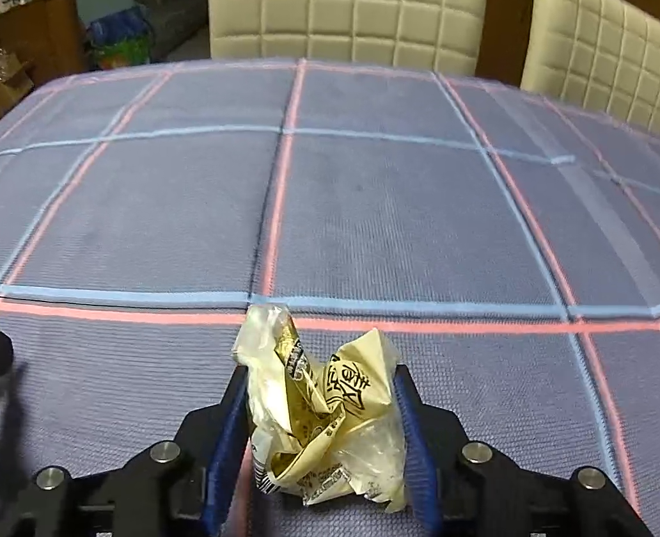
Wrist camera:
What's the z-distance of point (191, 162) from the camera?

I'd estimate 249mm.

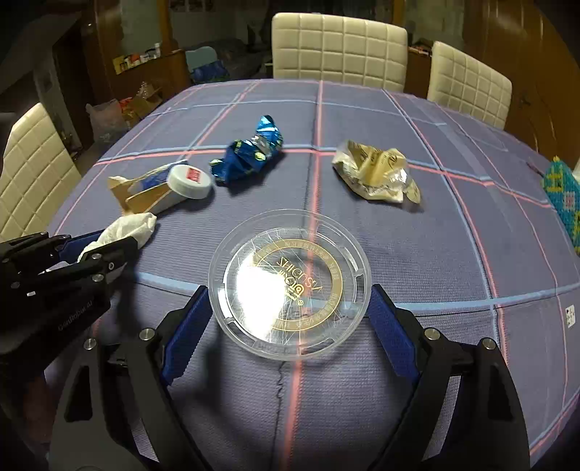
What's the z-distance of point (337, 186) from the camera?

I'd estimate 195mm.

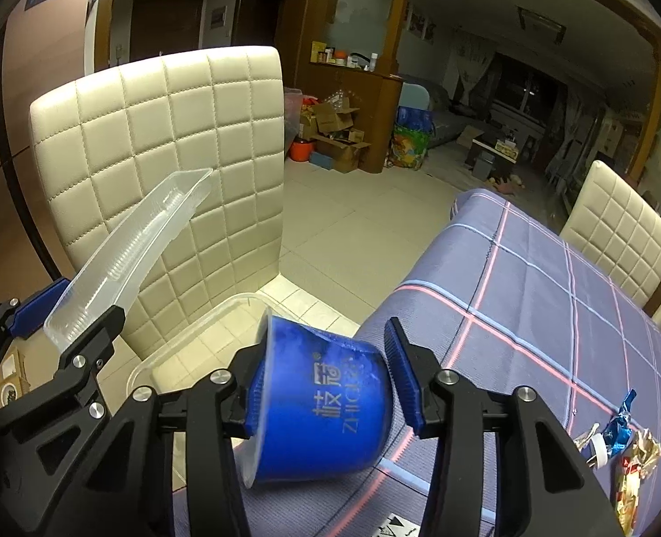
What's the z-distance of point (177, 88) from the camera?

I'd estimate 256mm.

